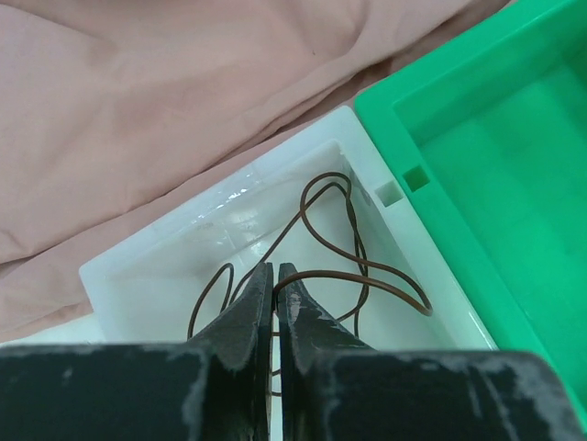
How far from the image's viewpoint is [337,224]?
209 millimetres

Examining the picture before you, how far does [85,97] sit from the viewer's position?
0.216 m

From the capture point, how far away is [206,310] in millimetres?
212

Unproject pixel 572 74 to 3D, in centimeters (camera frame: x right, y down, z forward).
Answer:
(13.4, -7.0, 19.3)

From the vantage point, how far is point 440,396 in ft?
0.102

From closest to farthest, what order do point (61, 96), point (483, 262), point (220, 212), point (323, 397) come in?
point (323, 397) → point (483, 262) → point (220, 212) → point (61, 96)

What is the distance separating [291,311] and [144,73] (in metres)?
0.179

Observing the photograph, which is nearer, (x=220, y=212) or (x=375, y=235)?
(x=220, y=212)

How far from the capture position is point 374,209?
14.1cm

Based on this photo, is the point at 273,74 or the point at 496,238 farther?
the point at 273,74

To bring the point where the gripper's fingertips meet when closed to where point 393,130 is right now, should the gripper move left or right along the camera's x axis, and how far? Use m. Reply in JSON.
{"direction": "right", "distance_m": 0.039}

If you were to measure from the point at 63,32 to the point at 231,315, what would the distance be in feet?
0.726

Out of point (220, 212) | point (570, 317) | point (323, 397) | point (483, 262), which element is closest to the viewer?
point (323, 397)

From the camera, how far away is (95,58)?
21.9 cm

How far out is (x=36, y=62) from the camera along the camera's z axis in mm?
222

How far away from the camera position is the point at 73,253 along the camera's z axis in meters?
0.201

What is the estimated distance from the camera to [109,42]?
0.228 metres

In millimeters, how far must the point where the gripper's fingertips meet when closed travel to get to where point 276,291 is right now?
36

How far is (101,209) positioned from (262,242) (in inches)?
3.59

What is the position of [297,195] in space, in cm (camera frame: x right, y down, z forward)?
(0.2, -1.1, 17.0)

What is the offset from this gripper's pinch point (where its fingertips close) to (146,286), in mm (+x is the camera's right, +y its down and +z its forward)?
(-56, 8, 15)

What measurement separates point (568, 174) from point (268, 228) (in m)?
0.145

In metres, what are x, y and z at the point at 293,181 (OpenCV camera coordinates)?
(0.000, -0.015, 0.151)

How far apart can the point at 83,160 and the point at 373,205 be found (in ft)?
0.569

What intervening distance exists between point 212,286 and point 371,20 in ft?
0.528

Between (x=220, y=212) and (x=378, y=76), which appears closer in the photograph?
(x=220, y=212)

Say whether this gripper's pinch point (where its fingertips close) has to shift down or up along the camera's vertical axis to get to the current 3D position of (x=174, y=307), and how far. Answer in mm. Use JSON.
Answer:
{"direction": "down", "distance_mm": 21}
